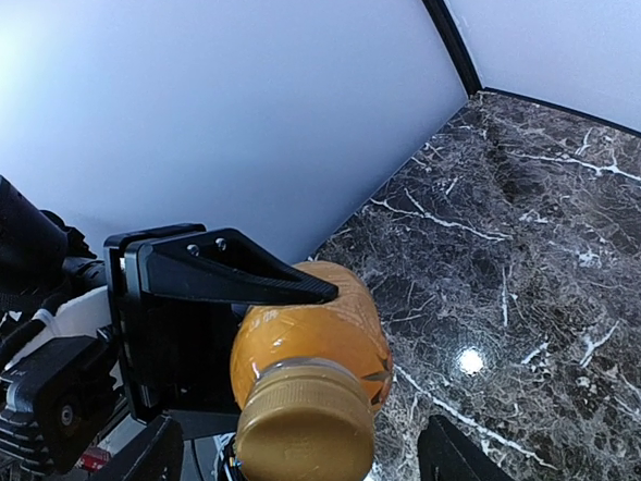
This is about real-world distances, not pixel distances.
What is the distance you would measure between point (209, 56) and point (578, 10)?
56.9 cm

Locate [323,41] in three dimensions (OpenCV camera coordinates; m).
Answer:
(0.009, -0.342, 0.582)

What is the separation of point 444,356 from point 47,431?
0.440 meters

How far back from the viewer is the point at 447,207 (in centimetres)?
58.3

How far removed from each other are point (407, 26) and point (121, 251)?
2.272 ft

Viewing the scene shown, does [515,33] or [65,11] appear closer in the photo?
[65,11]

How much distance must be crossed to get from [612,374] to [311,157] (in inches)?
22.67

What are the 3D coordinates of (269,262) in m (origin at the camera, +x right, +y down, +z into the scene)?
(-0.022, 0.010, 0.160)

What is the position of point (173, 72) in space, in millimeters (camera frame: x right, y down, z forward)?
(-220, -258, 498)

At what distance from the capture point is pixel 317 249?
0.701 meters

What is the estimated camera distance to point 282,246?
725mm

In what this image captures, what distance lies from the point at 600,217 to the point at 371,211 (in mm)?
394

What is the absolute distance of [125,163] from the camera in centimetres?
52.3

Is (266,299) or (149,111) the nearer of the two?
(266,299)

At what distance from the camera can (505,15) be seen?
1.705 feet

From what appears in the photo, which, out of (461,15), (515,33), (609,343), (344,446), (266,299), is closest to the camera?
(344,446)

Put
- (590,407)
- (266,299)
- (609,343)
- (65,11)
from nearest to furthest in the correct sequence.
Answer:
(266,299), (590,407), (609,343), (65,11)

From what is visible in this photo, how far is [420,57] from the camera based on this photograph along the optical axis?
2.212 feet

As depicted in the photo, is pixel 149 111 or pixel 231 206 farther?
pixel 231 206

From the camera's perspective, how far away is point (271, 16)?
525 mm

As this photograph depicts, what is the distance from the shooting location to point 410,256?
1.862 feet

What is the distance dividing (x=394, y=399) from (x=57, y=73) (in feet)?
2.157

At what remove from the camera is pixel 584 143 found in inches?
19.10
